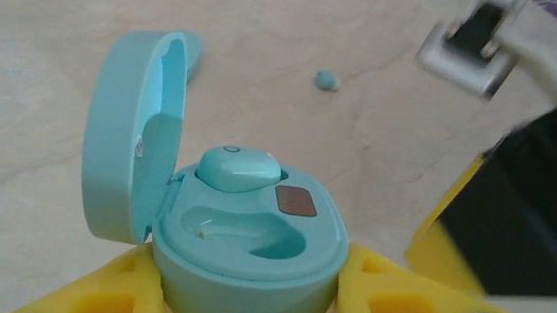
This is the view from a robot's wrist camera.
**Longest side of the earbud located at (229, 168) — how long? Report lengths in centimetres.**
around 2.1 centimetres

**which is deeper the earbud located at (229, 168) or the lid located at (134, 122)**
The earbud is further away.

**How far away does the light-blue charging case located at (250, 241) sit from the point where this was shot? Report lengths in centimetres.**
That's 8.4 centimetres.

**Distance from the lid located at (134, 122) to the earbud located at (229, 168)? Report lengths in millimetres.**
I'd say 39 millimetres.

